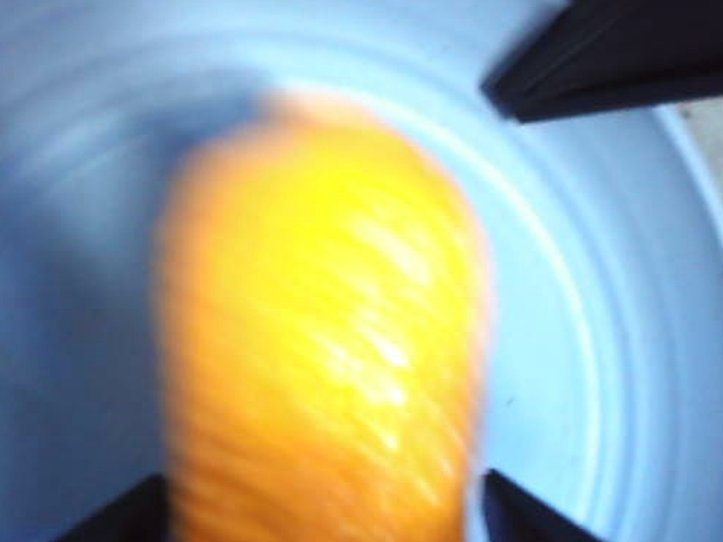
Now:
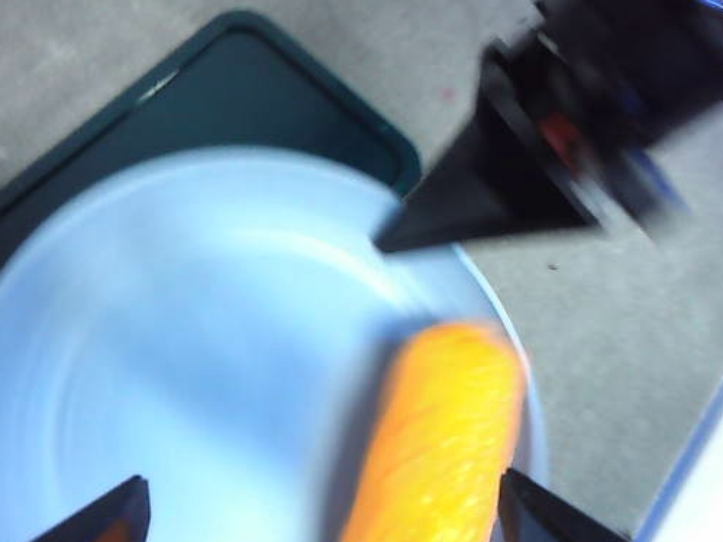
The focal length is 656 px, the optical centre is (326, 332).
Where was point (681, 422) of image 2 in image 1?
out of view
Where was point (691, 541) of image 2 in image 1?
out of view
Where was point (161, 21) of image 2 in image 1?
out of view
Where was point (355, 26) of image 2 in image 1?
out of view
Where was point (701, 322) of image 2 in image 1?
out of view
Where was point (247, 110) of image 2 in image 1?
out of view
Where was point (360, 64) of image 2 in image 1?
out of view
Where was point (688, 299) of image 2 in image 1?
out of view
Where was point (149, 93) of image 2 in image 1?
out of view
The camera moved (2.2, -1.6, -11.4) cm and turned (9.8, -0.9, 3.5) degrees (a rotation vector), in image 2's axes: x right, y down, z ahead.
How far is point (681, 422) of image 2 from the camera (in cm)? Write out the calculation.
Same point in image 1: out of view, so can't triangulate
Depth ≈ 40.4 cm
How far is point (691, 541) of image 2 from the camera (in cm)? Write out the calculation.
Same point in image 1: out of view, so can't triangulate
Depth ≈ 38.3 cm
